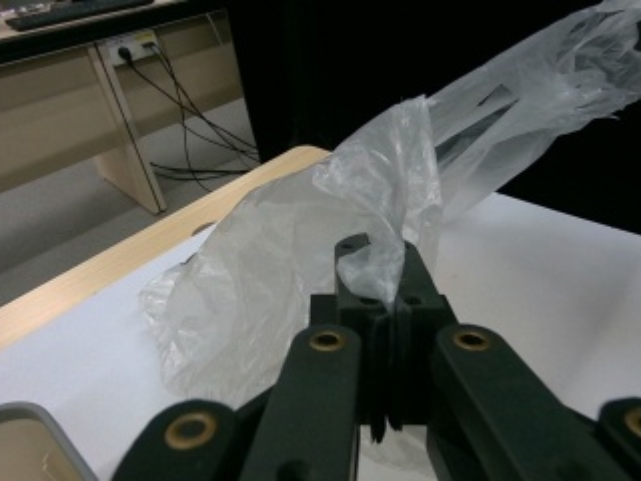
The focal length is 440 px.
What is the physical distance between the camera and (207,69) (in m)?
1.742

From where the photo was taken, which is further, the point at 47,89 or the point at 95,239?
the point at 95,239

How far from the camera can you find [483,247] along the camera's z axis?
44.4 centimetres

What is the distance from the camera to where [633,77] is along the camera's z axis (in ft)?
0.926

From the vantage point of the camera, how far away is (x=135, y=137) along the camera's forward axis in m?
1.663

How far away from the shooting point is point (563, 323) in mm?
359

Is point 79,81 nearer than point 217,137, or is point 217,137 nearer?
point 79,81

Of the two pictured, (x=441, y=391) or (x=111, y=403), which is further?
(x=111, y=403)

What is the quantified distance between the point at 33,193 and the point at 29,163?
2.753ft

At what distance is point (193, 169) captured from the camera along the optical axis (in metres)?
2.112

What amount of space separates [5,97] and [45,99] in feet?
0.350

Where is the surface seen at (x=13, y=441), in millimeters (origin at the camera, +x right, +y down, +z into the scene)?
(-182, 120, 263)

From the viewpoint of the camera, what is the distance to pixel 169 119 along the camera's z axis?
1722 millimetres

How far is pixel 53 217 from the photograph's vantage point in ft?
6.432

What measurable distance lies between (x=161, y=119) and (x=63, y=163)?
38.1 centimetres

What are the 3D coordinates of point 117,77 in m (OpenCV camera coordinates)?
(-0.708, -0.570, 1.539)

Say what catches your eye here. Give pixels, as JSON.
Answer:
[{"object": "film", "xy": [313, 249]}]

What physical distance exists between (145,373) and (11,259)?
1.728m
